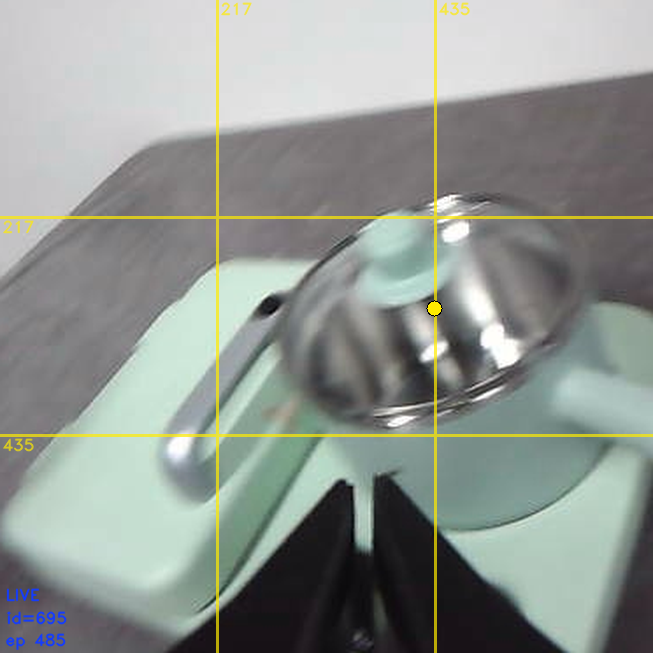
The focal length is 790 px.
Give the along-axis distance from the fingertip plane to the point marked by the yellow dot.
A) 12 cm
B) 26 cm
B
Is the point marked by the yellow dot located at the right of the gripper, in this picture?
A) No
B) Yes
B
